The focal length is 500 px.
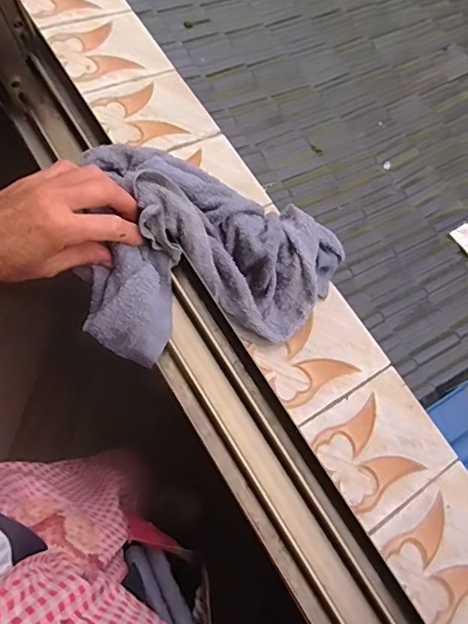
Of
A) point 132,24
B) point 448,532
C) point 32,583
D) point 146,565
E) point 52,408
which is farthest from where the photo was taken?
point 52,408

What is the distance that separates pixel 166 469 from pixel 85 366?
14.19 inches

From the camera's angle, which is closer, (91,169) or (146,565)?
(91,169)

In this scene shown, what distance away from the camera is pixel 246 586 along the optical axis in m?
1.057

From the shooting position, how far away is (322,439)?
16.67 inches

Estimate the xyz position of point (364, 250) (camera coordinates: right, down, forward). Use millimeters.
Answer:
(657, -311, 2495)

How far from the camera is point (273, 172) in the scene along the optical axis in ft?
8.264

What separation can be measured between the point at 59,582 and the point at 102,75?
487 mm

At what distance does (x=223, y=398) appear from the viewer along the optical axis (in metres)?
0.403

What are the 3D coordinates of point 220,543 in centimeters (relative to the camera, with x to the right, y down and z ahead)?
(-3.2, 53.5, 114.9)

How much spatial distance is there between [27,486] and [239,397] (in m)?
0.229

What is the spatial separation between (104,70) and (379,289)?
6.757 ft

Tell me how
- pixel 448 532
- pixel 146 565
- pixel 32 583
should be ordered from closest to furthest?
pixel 32 583, pixel 448 532, pixel 146 565

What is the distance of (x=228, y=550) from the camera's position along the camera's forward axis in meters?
1.132

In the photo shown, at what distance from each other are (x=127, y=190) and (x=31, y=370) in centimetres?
111.6

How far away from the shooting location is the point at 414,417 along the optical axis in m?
0.452

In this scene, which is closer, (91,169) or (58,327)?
(91,169)

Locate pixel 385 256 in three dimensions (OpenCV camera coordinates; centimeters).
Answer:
(76.1, -28.1, 250.1)

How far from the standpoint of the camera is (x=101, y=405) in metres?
1.367

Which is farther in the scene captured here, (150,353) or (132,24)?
(132,24)

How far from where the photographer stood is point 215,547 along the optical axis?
114.7cm

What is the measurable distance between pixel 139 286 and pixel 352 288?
2113mm

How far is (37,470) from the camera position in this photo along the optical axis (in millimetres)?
533
